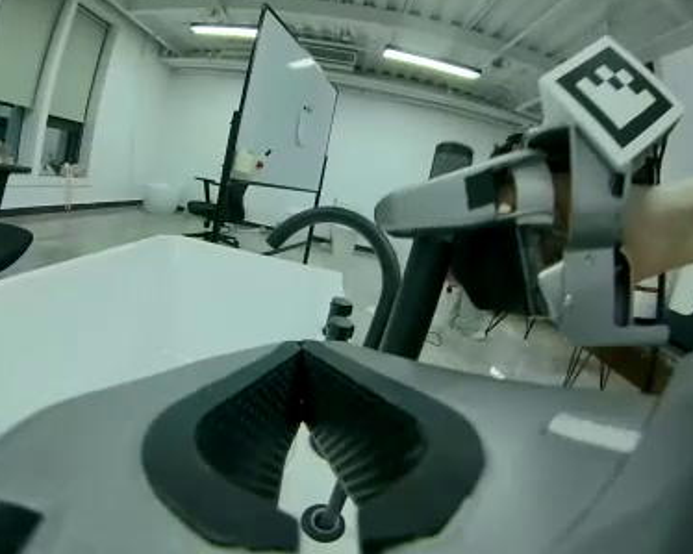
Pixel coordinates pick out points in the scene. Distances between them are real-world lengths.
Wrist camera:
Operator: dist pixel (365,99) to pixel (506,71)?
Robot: 2.06 m.
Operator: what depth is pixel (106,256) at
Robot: 0.65 m.
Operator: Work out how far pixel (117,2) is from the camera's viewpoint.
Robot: 1.55 m.
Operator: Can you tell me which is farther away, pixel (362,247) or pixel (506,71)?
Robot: Pixel (362,247).
